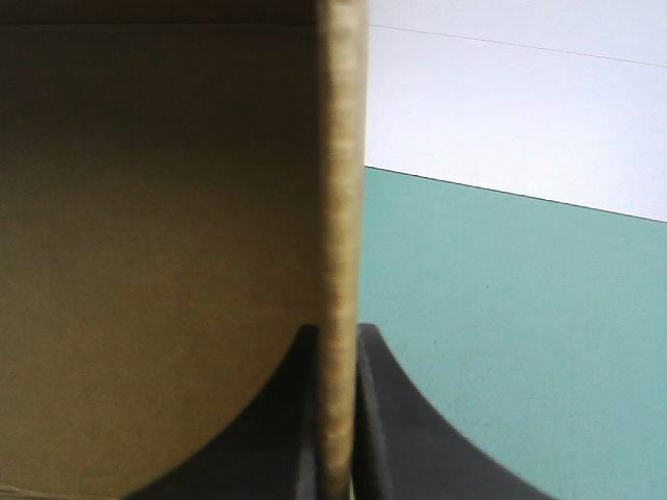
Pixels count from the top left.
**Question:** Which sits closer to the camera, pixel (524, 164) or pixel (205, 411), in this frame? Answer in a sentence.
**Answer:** Pixel (205, 411) is nearer the lens.

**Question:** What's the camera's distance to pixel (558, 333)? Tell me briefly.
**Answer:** Looks like 50.9 centimeters.

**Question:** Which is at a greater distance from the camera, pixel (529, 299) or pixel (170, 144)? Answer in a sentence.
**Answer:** Pixel (529, 299) is further.

